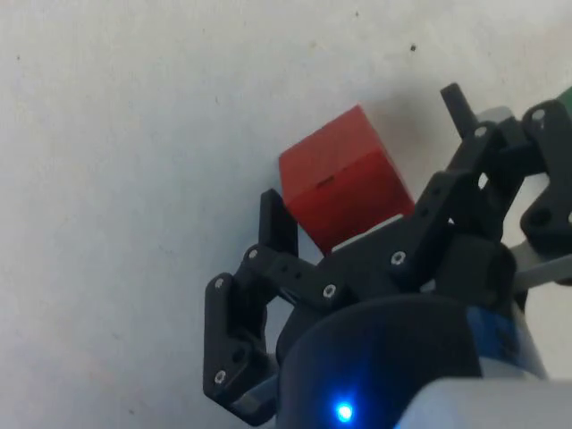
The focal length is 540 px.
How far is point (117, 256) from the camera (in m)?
0.305
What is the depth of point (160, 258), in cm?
30.8
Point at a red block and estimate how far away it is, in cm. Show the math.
Location: (342, 185)
Opposite edges: (289, 210), (388, 156)
Apparent span = sqrt((388 - 289)^2 + (210 - 156)^2) = 113 px
Physical span: about 4.8 cm
Distance from the camera = focal length * physical span / apparent span = 540 * 4.8 / 113 = 22.9 cm
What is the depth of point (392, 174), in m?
0.229
